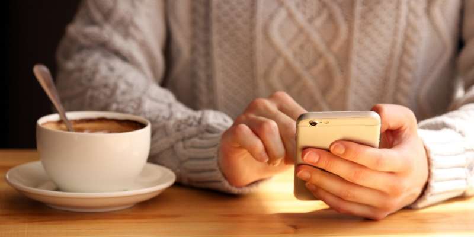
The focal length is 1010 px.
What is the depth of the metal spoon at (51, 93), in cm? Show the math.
Edges: (36, 64), (73, 129)
True size parallel to the image plane ≈ 7.2 cm
Size in pixels = √((73 − 36)² + (129 − 64)²) = 75 px
Distance = focal length × true size ÷ size in pixels = 1010 × 7.2 ÷ 75 = 97.0 cm
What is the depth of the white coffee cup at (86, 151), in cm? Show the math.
Edges: (37, 149), (150, 149)
True size parallel to the image plane ≈ 9.7 cm
Size in pixels = 150 − 37 = 113 px
Distance = focal length × true size ÷ size in pixels = 1010 × 9.7 ÷ 113 = 86.7 cm
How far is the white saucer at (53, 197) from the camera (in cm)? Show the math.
Edges: (5, 178), (174, 181)
True size parallel to the image plane ≈ 14.6 cm
Size in pixels = √((174 − 5)² + (181 − 178)²) = 169 px
Distance = focal length × true size ÷ size in pixels = 1010 × 14.6 ÷ 169 = 87.3 cm
